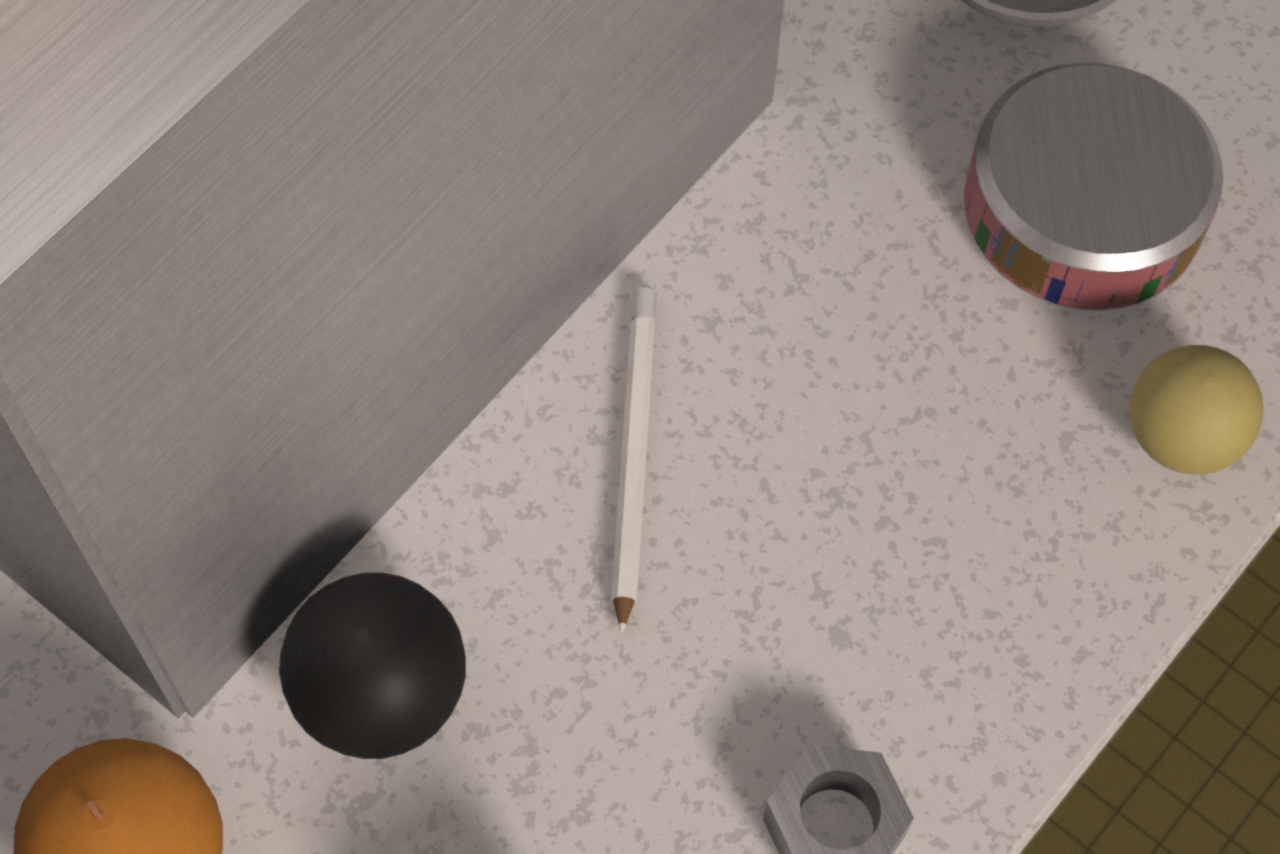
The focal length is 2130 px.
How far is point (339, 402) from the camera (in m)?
0.619
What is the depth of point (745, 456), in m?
0.715
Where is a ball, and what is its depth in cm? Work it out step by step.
Pixel: (1196, 409)
Endpoints: (1129, 410), (1262, 410)
Span in the image = 1262 - 1129 = 133 px
Physical span ≈ 4.2 cm
Distance from the camera = focal length × physical span / span in the image = 2130 × 4.2 / 133 = 67.3 cm
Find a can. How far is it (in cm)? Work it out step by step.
Pixel: (1092, 186)
Endpoints: (975, 144), (1207, 228)
Span in the image = √((1207 - 975)² + (228 - 144)²) = 247 px
Physical span ≈ 8.3 cm
Distance from the camera = focal length × physical span / span in the image = 2130 × 8.3 / 247 = 71.6 cm
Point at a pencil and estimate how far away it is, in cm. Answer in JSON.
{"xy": [633, 454], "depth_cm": 70.6}
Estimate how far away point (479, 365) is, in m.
0.694
